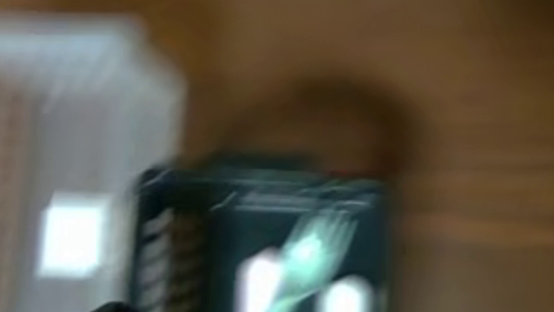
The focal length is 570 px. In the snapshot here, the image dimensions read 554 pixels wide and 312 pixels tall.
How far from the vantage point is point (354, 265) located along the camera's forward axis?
346mm

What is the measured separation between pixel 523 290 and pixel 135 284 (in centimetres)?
22.1

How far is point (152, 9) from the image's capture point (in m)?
0.40

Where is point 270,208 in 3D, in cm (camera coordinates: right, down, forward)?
(-0.3, 3.3, 36.0)

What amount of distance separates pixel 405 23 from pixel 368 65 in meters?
0.04

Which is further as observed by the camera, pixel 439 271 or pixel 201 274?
pixel 201 274

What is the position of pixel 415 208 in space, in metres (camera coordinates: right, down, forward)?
(0.087, 0.032, 0.346)

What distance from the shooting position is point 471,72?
34.6cm

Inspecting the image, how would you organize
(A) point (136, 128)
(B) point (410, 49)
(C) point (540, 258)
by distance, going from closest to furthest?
1. (C) point (540, 258)
2. (B) point (410, 49)
3. (A) point (136, 128)

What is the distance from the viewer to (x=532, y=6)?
0.34 metres

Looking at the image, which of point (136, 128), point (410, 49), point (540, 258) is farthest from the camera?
point (136, 128)

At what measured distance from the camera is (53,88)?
1.260 feet

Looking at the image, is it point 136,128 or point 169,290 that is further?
point 136,128

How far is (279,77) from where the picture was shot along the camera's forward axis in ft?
1.23

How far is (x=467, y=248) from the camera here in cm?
33.6

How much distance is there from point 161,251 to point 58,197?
0.391 ft

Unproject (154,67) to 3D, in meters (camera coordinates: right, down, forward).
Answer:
(-0.082, -0.061, 0.397)

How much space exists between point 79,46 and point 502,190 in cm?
25.5

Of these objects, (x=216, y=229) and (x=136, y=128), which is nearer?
(x=216, y=229)

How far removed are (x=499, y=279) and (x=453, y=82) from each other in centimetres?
12.5

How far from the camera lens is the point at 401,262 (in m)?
0.34

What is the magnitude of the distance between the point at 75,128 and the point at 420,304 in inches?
10.09

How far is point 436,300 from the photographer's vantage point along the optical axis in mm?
337
